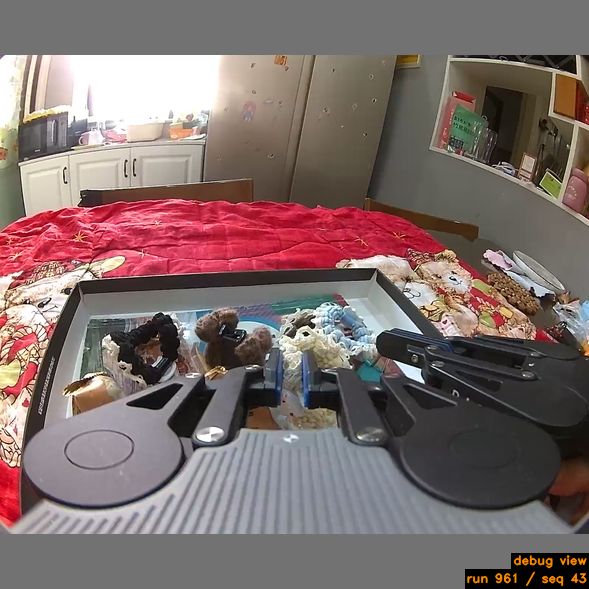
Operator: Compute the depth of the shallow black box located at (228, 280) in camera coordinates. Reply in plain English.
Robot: The z-distance from the camera to the shallow black box located at (228, 280) is 25.0 centimeters.
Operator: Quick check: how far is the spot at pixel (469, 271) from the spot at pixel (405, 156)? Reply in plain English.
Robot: The estimated distance from the spot at pixel (405, 156) to the spot at pixel (469, 271) is 106.8 centimeters.
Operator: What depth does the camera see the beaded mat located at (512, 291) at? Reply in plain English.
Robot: Relative to the camera, the beaded mat located at (512, 291) sits at a depth of 45.4 centimeters.
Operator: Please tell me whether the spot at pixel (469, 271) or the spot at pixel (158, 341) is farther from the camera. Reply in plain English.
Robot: Looking at the spot at pixel (469, 271) and the spot at pixel (158, 341), the one further back is the spot at pixel (469, 271).
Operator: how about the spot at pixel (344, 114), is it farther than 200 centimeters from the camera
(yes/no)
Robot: no
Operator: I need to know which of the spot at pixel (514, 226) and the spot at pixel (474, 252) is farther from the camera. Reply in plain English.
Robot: Of the spot at pixel (514, 226) and the spot at pixel (474, 252), the one farther from the camera is the spot at pixel (514, 226).
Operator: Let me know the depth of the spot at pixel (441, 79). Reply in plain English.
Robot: Along the camera's viewing axis, the spot at pixel (441, 79) is 89.1 centimeters out.
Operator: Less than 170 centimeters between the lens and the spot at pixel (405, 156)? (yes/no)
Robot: yes
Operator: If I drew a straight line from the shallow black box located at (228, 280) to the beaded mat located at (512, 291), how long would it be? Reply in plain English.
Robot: The beaded mat located at (512, 291) lies at a distance from the shallow black box located at (228, 280) of about 57.5 centimeters.
